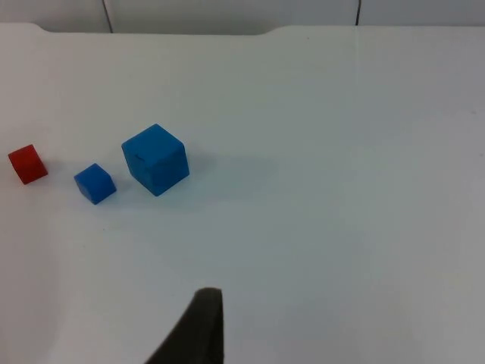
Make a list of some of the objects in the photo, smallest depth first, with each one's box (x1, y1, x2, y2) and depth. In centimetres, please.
- small blue cube: [122, 124, 189, 196]; 48.4 cm
- small blue cube: [74, 163, 116, 205]; 49.4 cm
- red cube: [8, 145, 48, 184]; 52.0 cm

